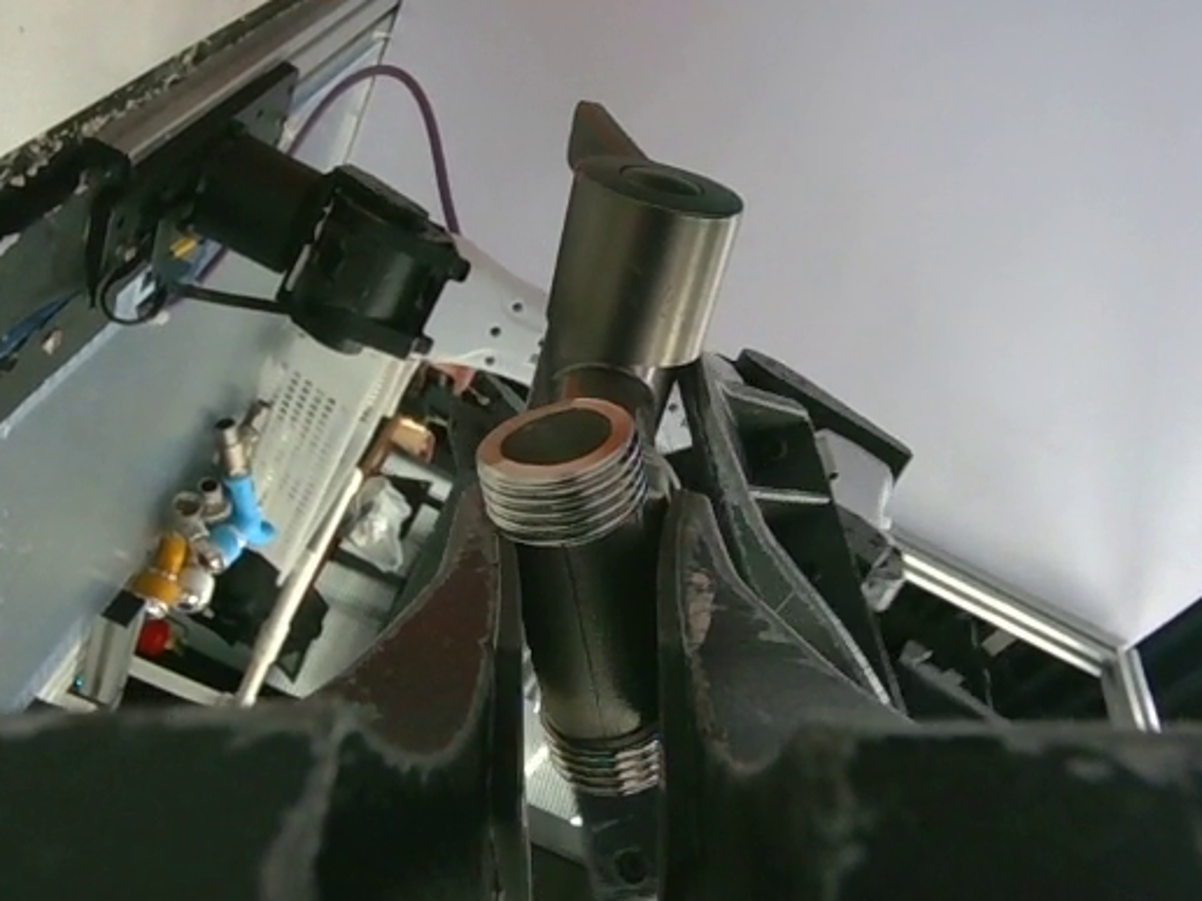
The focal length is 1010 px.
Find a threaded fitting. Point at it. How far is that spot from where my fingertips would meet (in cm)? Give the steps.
Where the fingertips would meet: at (601, 490), depth ≈ 14.9 cm
Threaded fitting: at (571, 501), depth ≈ 11.4 cm
Forward = object depth - fingertip depth = 11.4 - 14.9 = -3.5 cm
Right of the fingertips ≈ -0.3 cm
Down from the fingertips ≈ -0.3 cm
Straight-line distance = sqrt(forward^2 + right^2 + down^2) = sqrt((-3.5)^2 + (-0.3)^2 + (-0.3)^2) = 3.5 cm
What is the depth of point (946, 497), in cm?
97.7
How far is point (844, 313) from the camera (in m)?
0.878
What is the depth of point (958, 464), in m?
0.951
